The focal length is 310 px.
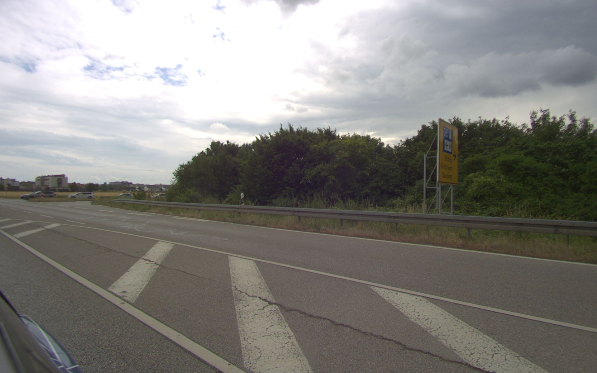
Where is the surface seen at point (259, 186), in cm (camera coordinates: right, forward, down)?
(-275, 2172, 1)

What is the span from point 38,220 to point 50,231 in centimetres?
665

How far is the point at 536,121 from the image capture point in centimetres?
1968

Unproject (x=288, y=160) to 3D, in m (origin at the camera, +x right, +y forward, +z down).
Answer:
(-0.77, 23.66, -1.90)

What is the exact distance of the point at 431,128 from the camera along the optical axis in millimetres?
23434

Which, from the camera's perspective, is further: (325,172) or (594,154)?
(325,172)

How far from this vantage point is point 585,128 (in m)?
16.8

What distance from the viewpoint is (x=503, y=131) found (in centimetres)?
1971

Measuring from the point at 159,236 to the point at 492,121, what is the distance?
69.3 feet

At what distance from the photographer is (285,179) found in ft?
72.2

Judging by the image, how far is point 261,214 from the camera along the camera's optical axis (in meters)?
14.2

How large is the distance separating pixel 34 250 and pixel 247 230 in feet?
19.9

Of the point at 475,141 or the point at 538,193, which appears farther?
the point at 475,141

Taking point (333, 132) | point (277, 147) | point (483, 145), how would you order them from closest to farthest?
point (483, 145)
point (277, 147)
point (333, 132)

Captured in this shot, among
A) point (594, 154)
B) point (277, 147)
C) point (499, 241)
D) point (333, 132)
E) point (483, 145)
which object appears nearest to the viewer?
point (499, 241)

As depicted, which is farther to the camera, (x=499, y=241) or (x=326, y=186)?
(x=326, y=186)

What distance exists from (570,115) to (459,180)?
11.5m

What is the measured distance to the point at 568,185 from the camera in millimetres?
14997

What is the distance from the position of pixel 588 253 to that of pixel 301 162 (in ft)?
57.5

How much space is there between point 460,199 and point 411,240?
9.40 meters

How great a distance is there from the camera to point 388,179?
66.4ft

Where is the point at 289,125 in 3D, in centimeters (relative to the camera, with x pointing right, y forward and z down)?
(-80, 2650, -504)

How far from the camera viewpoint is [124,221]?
604 inches
